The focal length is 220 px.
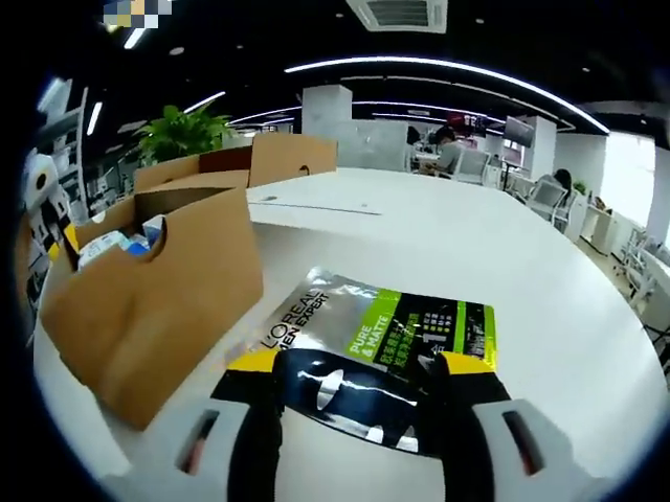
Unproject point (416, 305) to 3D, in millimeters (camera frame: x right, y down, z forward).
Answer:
(49, 40, 166)

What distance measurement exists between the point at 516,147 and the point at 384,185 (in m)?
3.406

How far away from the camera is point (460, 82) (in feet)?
10.830

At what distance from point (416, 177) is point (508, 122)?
9.481ft

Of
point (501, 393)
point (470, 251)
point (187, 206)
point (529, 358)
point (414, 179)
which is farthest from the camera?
point (414, 179)

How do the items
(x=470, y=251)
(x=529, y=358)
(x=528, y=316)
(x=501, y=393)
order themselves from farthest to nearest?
(x=470, y=251) > (x=528, y=316) > (x=529, y=358) > (x=501, y=393)

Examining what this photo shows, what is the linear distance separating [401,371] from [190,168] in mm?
454

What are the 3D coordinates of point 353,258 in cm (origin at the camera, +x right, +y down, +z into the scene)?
(0.0, 0.4, 23.3)

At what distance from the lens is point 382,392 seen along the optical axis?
10.4cm

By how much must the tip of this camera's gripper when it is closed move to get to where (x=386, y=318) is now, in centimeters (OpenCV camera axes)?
(1.3, -1.0, 2.6)

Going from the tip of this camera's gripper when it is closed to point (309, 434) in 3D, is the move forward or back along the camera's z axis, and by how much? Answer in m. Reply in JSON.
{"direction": "back", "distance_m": 0.046}

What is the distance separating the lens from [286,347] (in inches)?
5.06

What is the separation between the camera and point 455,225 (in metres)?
0.338

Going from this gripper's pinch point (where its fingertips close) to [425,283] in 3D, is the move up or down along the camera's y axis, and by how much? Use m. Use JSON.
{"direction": "up", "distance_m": 0.029}

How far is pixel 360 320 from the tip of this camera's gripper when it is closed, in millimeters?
26

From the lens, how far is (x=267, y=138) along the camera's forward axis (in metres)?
0.132

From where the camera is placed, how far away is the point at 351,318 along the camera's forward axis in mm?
153

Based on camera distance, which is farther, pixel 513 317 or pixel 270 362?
pixel 513 317

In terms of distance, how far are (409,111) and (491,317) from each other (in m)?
6.054

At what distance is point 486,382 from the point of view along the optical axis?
0.065 m

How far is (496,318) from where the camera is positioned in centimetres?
15.2

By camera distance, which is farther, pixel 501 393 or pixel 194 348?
pixel 194 348

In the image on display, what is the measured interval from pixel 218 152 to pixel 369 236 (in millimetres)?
305

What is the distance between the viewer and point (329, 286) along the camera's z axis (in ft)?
0.615

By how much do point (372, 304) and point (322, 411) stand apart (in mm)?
90

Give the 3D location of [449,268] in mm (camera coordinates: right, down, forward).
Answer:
(103, 14, 221)

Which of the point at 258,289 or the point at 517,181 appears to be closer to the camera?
the point at 258,289
